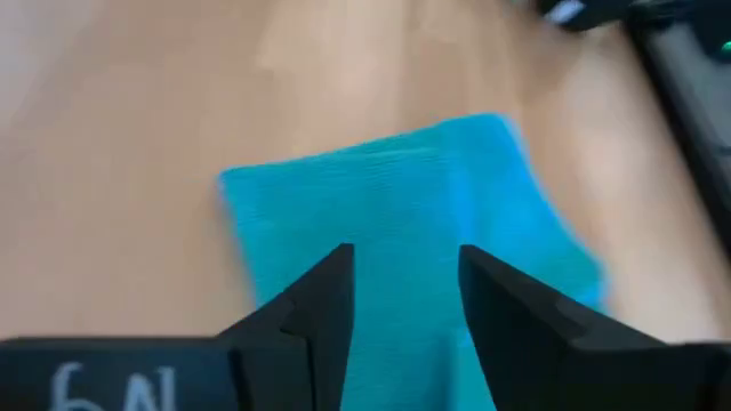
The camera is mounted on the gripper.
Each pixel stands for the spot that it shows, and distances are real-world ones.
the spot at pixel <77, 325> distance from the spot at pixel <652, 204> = 13.7 inches
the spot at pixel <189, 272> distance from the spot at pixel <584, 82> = 13.4 inches
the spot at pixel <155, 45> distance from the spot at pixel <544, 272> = 10.1 inches
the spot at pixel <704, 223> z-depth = 10.8 inches
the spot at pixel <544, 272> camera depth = 7.8 inches
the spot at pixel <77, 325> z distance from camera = 5.6 inches
